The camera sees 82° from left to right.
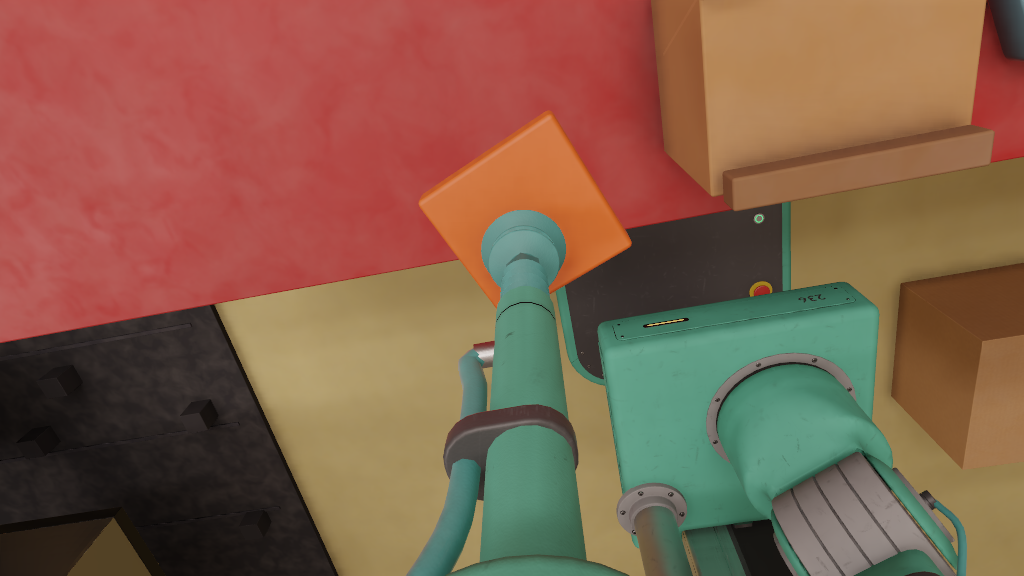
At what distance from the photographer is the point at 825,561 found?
19.52 inches

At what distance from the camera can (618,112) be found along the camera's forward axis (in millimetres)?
466

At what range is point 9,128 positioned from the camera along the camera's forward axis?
18.78 inches

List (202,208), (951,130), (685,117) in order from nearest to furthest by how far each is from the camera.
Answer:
(951,130), (685,117), (202,208)

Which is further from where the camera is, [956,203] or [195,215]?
[956,203]

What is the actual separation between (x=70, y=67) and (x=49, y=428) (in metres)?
1.713

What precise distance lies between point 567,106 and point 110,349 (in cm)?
164.6

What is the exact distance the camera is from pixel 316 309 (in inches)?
62.21

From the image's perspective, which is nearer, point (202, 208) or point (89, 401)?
point (202, 208)

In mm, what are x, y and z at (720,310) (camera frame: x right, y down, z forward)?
(245, 26, 694)

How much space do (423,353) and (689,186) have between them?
1238 millimetres

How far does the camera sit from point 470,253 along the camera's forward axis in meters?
0.229

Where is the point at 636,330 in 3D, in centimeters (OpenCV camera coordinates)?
(14.6, 5.0, 69.1)

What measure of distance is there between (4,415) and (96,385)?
318mm

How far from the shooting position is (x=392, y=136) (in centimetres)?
47.6

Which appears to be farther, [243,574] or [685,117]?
[243,574]

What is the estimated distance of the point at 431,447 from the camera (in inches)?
69.79

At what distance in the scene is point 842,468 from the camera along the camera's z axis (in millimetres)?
533

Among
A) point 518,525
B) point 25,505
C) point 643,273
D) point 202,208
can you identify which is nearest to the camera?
point 518,525

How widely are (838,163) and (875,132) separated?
0.042 meters

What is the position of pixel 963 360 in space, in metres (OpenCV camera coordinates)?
(1.017, 0.163, 1.330)

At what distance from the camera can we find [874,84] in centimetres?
33.3

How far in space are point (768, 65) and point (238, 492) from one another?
1945 millimetres
